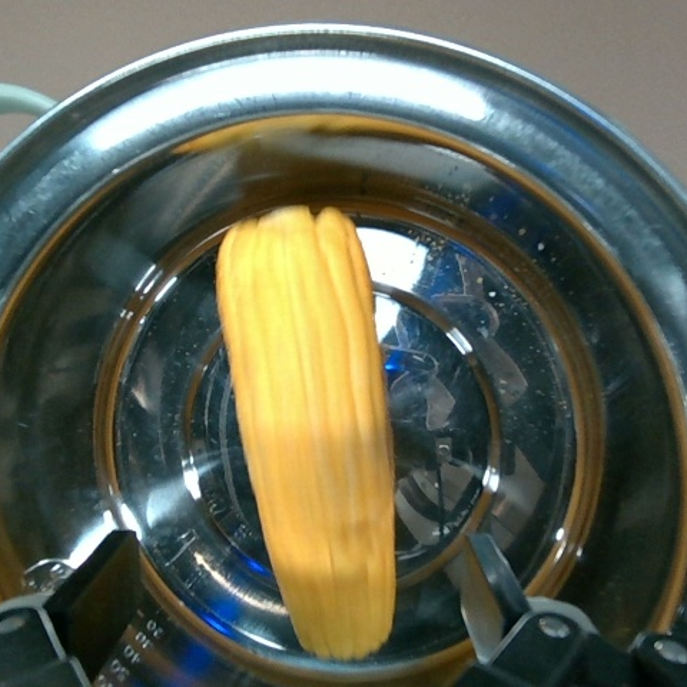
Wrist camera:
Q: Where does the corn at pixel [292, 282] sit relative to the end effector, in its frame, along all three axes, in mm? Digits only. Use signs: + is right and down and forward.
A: -3, -78, +0
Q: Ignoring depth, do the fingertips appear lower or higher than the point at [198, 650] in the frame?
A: higher
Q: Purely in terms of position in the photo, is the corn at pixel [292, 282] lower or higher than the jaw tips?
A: higher
